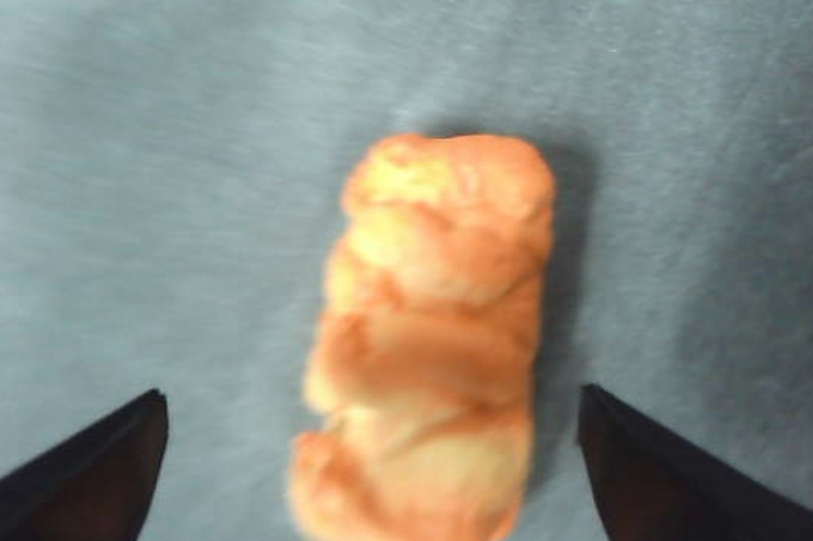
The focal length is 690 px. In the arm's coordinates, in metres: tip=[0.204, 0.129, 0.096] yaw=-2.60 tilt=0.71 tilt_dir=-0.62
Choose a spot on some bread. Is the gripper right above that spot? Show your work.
Bread: at (427, 346)
Where the gripper would land: (430, 415)
Offset right in the image ≈ -0.001 m
Offset up in the image ≈ 0.016 m
Image right, in the arm's axes = (cos(yaw), sin(yaw)) = (cos(-2.60), sin(-2.60)) = (-0.857, -0.516)
Image up, in the arm's axes = (-sin(yaw), cos(yaw)) = (0.516, -0.857)
Move = offset right × image right + offset up × image up = -0.001 × (-0.857, -0.516) + 0.016 × (0.516, -0.857) = (0.009, -0.013) m
Goal = tip + move = (0.204, 0.129) + (0.009, -0.013) = (0.213, 0.116) m
Distance to move = √(0.009² + (-0.013)²) = 0.016 m
Lined up (within 0.02 m)? 0.016 < 0.02, so yes
